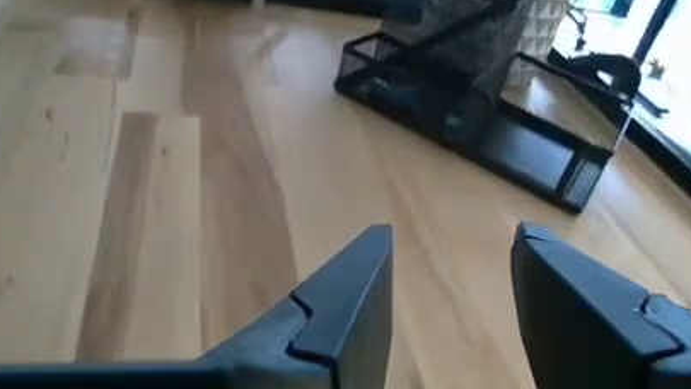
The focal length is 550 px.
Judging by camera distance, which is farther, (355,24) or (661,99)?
(661,99)

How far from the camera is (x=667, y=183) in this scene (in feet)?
1.373

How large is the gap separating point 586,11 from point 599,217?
12.919 feet

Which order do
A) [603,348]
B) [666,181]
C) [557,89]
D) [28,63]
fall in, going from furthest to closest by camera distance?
[557,89]
[666,181]
[28,63]
[603,348]

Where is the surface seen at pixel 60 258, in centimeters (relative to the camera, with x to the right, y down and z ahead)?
(-12.0, 2.7, 25.4)

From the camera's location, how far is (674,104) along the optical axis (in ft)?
9.382

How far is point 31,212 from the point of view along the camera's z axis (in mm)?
272

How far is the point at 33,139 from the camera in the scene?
0.313 m

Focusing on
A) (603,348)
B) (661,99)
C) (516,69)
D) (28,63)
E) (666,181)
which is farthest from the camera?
(661,99)

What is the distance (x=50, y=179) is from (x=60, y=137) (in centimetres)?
3.8

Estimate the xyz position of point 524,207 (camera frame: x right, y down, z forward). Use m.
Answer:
(0.117, 0.008, 0.353)

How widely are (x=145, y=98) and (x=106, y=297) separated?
164 millimetres

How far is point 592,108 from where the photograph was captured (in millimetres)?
501

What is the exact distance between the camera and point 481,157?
1.242 ft

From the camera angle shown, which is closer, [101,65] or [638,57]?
[101,65]

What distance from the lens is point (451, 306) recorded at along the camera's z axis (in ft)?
0.900

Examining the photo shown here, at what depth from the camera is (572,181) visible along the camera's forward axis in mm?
348

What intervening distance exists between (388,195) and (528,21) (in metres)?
0.226

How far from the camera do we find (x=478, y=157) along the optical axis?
0.380m

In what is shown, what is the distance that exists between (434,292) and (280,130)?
0.501 feet

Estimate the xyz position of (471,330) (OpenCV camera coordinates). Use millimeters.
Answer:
(60, 64, 264)

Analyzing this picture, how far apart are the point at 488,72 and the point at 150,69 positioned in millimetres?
236

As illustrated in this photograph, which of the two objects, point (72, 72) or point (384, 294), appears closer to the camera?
point (384, 294)
